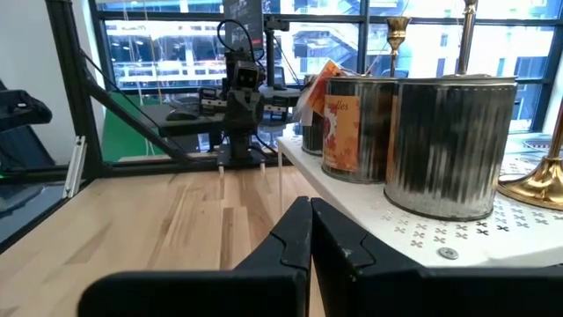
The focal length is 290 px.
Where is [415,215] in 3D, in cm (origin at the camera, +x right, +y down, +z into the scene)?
(9.1, 4.0, 20.0)

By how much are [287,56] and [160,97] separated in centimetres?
164.4

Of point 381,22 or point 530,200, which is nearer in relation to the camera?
point 530,200

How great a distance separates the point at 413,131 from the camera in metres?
0.190

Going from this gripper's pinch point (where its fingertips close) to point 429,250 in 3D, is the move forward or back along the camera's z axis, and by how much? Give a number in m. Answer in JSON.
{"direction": "forward", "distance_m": 0.052}

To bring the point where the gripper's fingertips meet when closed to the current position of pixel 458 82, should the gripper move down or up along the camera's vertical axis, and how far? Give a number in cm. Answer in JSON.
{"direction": "up", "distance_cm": 6.4}

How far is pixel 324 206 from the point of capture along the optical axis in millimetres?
95

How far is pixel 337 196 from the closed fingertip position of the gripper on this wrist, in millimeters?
127

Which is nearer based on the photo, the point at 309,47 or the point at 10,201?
the point at 10,201

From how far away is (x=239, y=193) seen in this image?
0.613 meters

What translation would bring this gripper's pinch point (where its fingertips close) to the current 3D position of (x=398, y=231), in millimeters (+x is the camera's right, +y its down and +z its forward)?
(60, 28, 71)

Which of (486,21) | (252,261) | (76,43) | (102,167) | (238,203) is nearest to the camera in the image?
(252,261)

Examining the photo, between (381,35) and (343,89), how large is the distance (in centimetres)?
407.5

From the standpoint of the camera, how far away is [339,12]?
364.3cm

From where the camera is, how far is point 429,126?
18.2 cm

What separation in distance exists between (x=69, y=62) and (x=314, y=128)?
0.611 m

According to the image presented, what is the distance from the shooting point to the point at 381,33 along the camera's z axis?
378.9 cm

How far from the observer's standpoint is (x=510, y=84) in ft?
0.565

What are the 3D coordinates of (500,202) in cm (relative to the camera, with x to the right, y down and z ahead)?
(16.4, 3.4, 21.6)

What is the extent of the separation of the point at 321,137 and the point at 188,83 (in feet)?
11.259

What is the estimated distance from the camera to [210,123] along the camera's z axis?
3.831ft

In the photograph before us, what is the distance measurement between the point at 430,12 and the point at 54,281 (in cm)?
464.3

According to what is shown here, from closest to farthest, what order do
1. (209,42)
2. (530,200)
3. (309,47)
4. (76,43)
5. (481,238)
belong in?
1. (481,238)
2. (530,200)
3. (76,43)
4. (209,42)
5. (309,47)

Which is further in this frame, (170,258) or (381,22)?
(381,22)

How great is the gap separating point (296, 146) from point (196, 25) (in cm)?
341.1

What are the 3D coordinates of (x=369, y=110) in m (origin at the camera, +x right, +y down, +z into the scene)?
(0.069, -0.040, 0.239)

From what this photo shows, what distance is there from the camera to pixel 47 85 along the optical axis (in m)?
2.718
